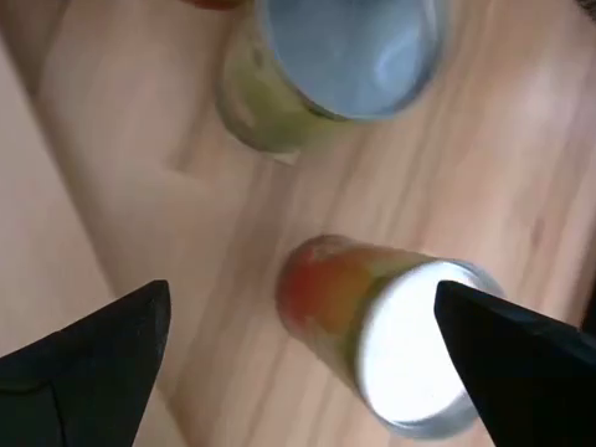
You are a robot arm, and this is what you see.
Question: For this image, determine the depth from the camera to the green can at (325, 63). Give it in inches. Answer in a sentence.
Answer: The green can at (325, 63) sits about 5.2 inches away.

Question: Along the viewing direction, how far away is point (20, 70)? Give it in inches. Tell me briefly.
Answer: Approximately 7.2 inches.

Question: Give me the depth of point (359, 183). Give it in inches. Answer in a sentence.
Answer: It's 9.8 inches away.

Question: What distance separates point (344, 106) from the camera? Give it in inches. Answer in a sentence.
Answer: It's about 5.3 inches away.

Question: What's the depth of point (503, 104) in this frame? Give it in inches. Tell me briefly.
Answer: Roughly 11.1 inches.

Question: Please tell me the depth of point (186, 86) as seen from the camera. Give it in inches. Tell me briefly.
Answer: Close to 8.3 inches.

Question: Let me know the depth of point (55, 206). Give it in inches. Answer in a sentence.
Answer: That's 5.9 inches.

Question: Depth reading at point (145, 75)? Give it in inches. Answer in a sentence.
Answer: I'd say 8.0 inches.

